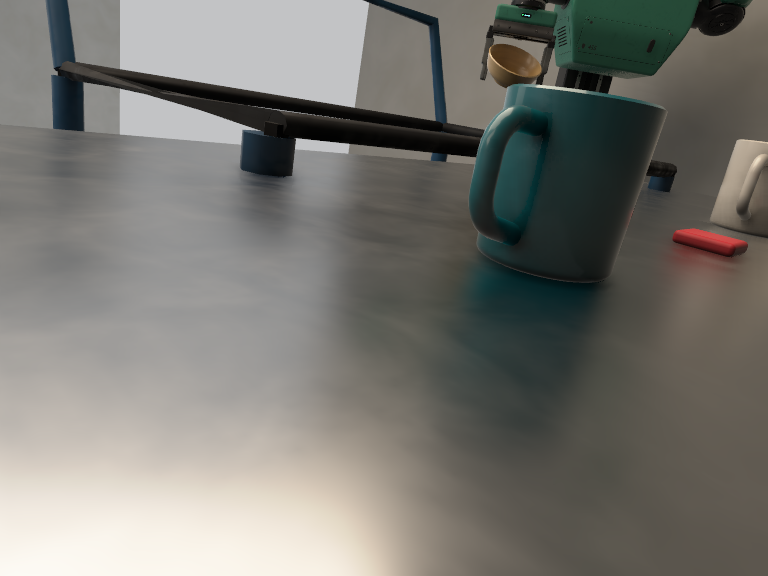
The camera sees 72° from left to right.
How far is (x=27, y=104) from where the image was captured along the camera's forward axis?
17.475 ft

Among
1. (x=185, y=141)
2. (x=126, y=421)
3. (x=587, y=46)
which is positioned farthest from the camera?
(x=587, y=46)

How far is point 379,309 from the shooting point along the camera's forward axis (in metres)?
0.18

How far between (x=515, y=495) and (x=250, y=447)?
2.04 inches

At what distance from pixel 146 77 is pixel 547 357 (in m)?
0.93

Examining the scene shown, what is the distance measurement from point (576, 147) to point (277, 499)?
20.1 centimetres

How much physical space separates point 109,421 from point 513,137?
8.33 inches

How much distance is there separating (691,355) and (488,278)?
86mm

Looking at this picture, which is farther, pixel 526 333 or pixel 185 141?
pixel 185 141

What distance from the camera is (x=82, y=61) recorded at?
18.103 feet

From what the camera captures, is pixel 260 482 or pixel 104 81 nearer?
pixel 260 482

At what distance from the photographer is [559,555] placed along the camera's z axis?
3.48 inches

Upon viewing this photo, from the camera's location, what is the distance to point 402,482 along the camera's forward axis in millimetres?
99

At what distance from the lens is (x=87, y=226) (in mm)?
216

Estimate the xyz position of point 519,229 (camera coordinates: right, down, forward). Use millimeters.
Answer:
(65, -28, 252)

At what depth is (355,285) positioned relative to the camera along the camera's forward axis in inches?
7.94

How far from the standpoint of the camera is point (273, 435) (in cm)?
10.6

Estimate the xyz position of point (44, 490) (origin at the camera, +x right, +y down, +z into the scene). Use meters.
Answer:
(-0.054, 0.032, 0.084)

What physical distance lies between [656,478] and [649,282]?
7.76 inches

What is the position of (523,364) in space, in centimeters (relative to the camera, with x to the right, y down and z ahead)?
(4.2, 2.3, 15.9)

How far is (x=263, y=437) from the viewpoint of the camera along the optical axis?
0.10m

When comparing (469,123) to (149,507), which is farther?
(469,123)

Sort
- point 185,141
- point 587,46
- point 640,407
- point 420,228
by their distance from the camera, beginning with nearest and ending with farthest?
1. point 640,407
2. point 420,228
3. point 185,141
4. point 587,46
